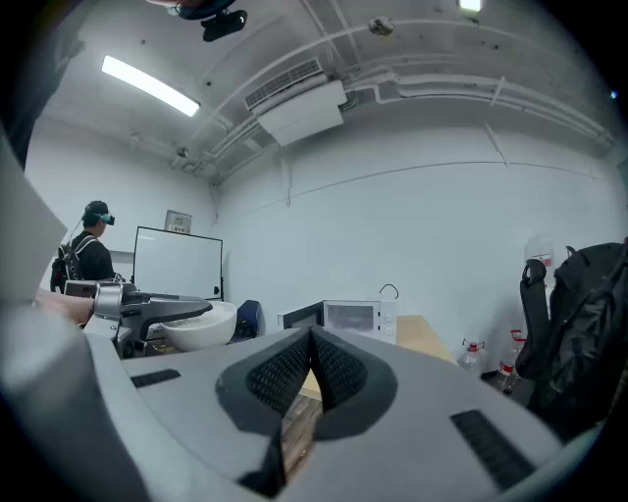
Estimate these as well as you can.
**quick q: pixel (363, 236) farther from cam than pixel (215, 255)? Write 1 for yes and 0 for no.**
0

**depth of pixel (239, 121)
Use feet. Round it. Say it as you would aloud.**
Five feet.

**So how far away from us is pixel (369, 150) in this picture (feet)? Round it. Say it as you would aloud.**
Four feet.

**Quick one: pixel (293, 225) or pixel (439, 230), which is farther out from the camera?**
Pixel (293, 225).

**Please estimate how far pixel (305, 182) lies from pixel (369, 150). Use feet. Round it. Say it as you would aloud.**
Three feet.

